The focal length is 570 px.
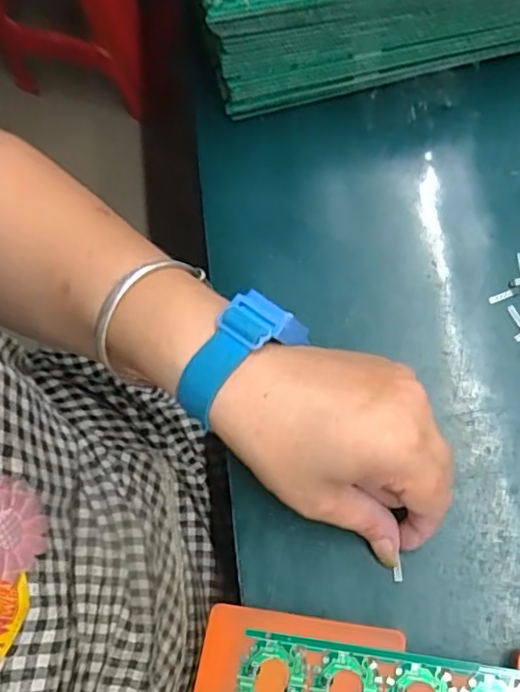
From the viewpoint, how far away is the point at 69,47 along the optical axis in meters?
1.44

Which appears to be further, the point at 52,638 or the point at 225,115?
the point at 225,115

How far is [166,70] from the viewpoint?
138.5 centimetres

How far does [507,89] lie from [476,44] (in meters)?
0.04

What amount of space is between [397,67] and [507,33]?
2.96 inches

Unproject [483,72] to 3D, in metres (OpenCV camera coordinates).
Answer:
(0.155, -0.176, 0.409)

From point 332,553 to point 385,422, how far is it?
94 millimetres

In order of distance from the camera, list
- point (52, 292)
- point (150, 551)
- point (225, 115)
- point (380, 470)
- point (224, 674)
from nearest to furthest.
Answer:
1. point (380, 470)
2. point (224, 674)
3. point (52, 292)
4. point (150, 551)
5. point (225, 115)

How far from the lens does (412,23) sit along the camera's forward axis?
1.221 ft

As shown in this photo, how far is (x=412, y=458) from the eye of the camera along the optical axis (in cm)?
22.1

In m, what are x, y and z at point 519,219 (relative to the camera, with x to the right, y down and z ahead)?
(0.160, -0.073, 0.347)

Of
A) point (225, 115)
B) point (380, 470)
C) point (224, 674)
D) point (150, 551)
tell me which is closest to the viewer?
point (380, 470)

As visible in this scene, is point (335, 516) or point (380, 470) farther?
point (335, 516)

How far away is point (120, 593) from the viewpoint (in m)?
0.31

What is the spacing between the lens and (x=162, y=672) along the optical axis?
0.31 metres

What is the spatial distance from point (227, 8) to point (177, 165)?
1179mm

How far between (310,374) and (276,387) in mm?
17

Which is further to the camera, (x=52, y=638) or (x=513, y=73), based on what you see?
(x=513, y=73)

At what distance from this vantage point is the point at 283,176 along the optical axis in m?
0.39

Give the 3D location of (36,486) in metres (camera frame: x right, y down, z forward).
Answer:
(-0.092, 0.064, 0.258)

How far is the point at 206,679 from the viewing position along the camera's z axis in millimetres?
248

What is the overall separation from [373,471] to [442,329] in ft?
0.43

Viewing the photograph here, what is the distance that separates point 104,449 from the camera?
372mm
